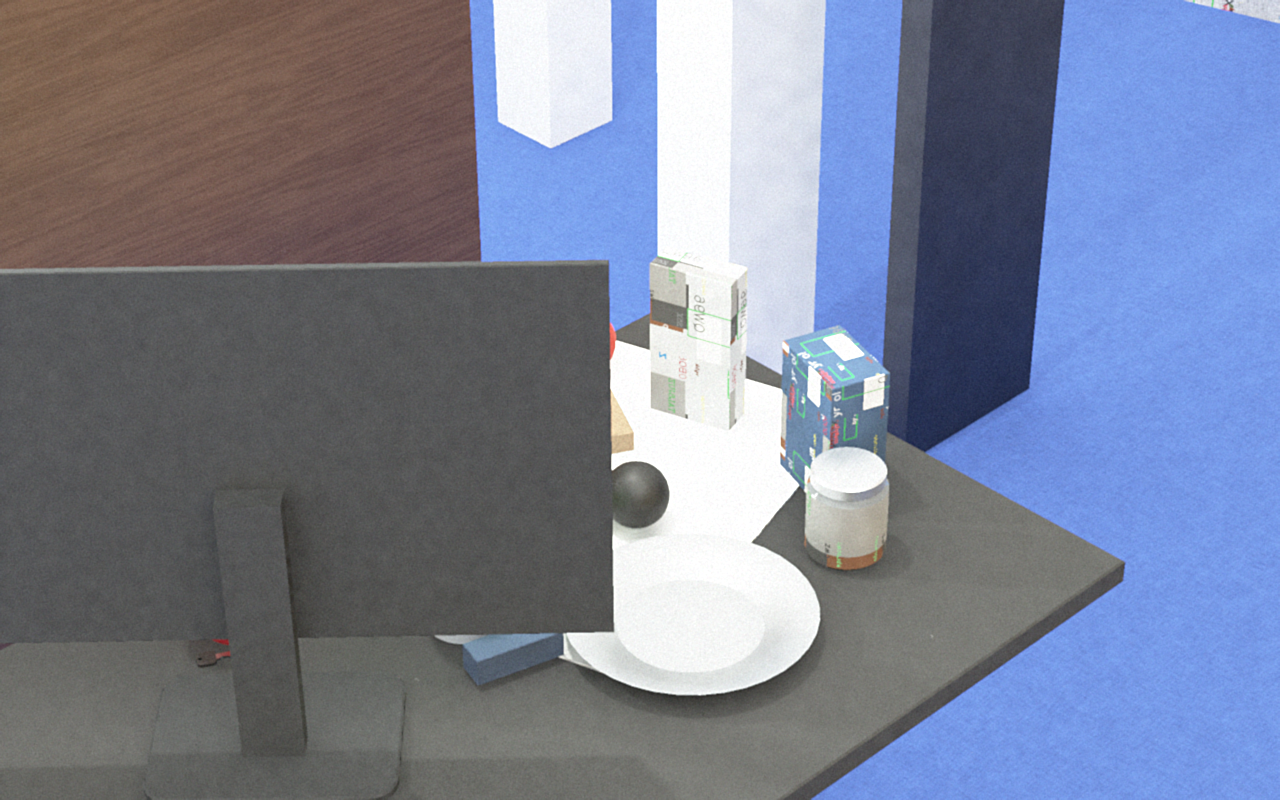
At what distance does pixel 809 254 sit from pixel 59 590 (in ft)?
6.12

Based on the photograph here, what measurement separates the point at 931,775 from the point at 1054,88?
105.5 centimetres

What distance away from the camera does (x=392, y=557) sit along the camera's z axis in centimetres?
224.1

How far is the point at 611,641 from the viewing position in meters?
2.46

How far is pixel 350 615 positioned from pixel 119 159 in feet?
2.28

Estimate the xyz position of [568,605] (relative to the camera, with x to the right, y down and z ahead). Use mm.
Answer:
(-61, 175, 2274)

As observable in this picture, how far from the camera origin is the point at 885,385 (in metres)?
2.57

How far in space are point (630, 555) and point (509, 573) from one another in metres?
0.31

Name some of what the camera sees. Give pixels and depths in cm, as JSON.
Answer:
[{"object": "plate", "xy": [702, 615], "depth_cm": 249.2}, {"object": "block", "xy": [509, 654], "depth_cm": 241.5}]

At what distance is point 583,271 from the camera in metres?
2.09

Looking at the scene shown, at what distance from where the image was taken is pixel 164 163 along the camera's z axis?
2.78 metres

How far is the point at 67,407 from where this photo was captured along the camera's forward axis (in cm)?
214.9

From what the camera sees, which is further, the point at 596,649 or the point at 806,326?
the point at 806,326

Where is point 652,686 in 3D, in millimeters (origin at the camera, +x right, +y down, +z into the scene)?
(11, 256, 2385)

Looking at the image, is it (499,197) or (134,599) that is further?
(499,197)

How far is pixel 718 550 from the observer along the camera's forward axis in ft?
8.38

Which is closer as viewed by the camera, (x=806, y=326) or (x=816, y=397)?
(x=816, y=397)

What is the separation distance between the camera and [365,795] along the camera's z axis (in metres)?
2.29
